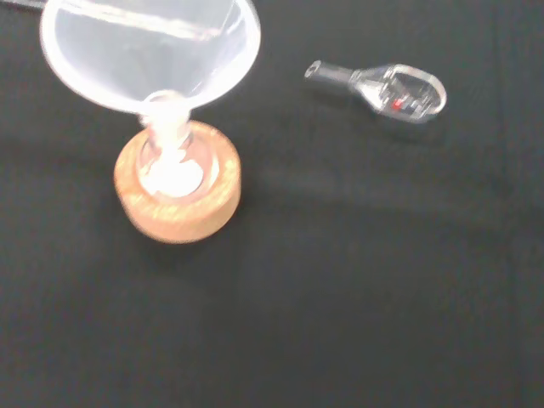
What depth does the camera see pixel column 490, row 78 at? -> Approximately 16.9 inches
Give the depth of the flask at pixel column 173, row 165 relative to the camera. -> Approximately 12.4 inches
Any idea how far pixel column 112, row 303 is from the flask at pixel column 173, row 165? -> Approximately 3.6 inches
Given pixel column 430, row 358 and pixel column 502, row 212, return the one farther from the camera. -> Pixel column 502, row 212
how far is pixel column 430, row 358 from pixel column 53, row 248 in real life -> Approximately 9.7 inches
